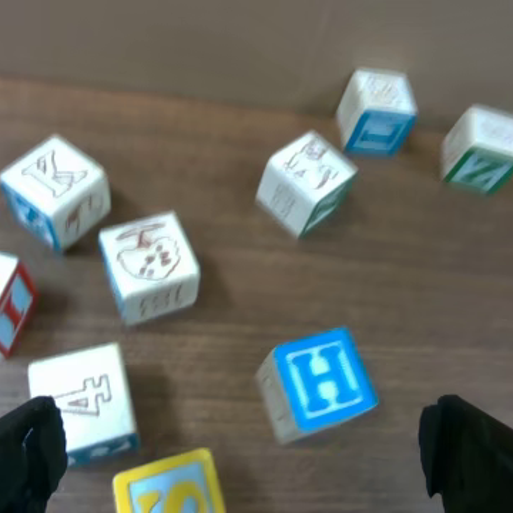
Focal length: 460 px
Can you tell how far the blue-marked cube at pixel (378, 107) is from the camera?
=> The distance from the camera to the blue-marked cube at pixel (378, 107) is 23.6 centimeters.
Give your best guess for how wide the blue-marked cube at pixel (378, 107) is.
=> The physical width of the blue-marked cube at pixel (378, 107) comes out to 4.3 centimeters.
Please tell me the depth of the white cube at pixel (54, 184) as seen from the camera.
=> In camera coordinates, the white cube at pixel (54, 184) has a depth of 18.2 centimeters.
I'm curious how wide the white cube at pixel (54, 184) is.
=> The white cube at pixel (54, 184) has a width of 4.2 centimeters.
